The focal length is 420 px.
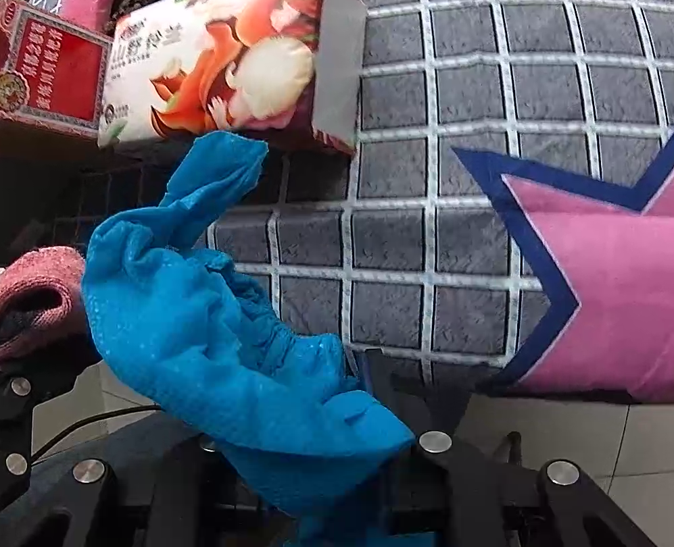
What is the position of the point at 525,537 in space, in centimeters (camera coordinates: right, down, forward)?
(3.7, 5.2, 6.4)

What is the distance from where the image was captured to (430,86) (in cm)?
19.9

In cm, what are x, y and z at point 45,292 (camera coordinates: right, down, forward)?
(-8.9, 0.7, 10.5)

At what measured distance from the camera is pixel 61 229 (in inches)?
12.60

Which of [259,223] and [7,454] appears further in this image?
[259,223]

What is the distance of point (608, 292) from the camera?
0.545 ft

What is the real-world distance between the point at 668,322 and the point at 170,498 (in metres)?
0.21

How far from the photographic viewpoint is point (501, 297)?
18.6 centimetres

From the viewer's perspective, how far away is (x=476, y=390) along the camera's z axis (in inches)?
8.07

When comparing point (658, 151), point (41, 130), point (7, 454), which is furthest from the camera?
point (41, 130)

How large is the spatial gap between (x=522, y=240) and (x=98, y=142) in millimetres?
246

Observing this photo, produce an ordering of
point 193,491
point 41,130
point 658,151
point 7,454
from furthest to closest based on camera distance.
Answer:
point 41,130
point 658,151
point 7,454
point 193,491

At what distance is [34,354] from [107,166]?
220 mm

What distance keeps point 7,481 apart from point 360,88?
0.24 m

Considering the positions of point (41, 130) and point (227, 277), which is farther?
point (41, 130)

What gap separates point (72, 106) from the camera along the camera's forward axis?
198 mm

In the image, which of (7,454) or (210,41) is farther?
(210,41)

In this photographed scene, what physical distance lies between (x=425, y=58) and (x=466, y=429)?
70.7cm

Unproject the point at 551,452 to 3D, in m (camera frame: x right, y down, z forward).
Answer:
(0.413, 0.347, 0.674)

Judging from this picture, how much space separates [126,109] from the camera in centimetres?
20.2

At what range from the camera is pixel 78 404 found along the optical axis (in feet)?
3.48

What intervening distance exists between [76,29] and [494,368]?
311 millimetres

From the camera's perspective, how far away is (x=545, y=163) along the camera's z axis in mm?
178
